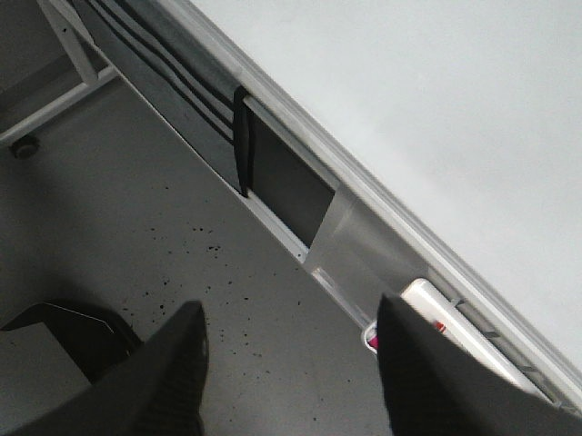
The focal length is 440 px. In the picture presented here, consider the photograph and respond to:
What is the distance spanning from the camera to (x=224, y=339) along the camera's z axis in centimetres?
102.3

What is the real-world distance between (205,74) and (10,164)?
34.97 inches

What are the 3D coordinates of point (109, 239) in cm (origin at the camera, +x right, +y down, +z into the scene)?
(-44.5, 7.4, 107.6)

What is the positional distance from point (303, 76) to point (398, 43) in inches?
2.83

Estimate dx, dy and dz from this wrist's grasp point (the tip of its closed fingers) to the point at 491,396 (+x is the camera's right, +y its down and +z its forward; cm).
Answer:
(3.0, -0.3, -4.8)

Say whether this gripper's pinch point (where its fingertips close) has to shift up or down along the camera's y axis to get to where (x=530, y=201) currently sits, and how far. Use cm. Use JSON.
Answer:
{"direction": "up", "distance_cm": 3.6}

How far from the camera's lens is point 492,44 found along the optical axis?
0.227m

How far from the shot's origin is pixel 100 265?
3.453 feet

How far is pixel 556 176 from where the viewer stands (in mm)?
232

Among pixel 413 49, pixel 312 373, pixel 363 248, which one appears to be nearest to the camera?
pixel 413 49

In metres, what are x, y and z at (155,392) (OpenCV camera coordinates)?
(-0.023, 0.030, 0.073)

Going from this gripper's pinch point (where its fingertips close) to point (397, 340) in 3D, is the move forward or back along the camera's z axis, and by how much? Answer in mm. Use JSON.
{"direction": "back", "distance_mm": 20}

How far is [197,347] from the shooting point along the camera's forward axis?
100mm

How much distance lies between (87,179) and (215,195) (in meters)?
0.319

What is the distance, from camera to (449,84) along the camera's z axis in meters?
0.247

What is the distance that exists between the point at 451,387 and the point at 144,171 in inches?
45.36

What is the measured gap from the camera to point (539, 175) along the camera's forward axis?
0.778ft

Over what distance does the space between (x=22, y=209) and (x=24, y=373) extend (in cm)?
52.4

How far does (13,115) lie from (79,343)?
23.58 inches

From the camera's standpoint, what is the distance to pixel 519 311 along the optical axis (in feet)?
0.900

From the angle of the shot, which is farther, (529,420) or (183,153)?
(183,153)

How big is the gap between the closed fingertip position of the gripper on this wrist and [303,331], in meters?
0.963

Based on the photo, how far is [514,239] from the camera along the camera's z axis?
10.18 inches

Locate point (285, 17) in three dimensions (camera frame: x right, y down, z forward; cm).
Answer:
(-0.6, -12.5, 29.4)

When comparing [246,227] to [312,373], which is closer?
[312,373]

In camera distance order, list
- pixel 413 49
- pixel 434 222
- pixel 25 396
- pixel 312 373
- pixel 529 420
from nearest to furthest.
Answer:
pixel 529 420, pixel 413 49, pixel 434 222, pixel 25 396, pixel 312 373

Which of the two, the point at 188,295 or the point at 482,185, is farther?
the point at 188,295
